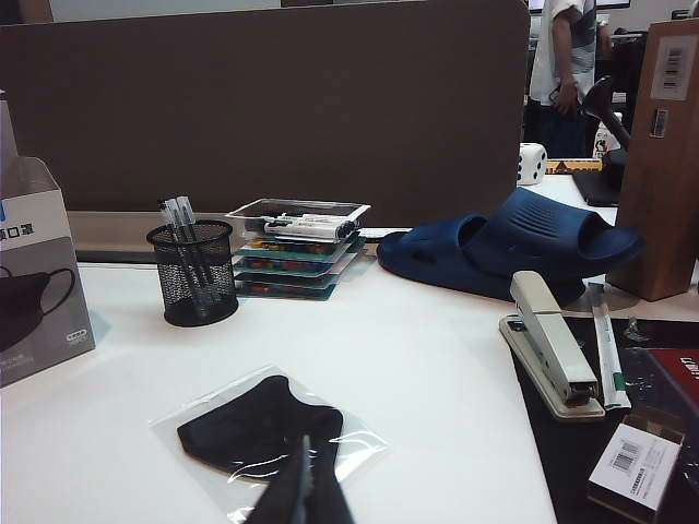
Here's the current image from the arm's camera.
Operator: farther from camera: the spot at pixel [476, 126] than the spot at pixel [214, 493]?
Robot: yep
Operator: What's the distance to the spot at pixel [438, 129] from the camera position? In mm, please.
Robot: 720 mm
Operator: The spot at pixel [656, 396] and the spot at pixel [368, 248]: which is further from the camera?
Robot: the spot at pixel [368, 248]
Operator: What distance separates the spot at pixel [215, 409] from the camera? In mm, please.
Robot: 411 mm
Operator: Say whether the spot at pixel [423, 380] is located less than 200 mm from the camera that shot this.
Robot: nope
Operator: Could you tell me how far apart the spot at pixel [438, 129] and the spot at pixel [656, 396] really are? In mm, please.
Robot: 454 mm
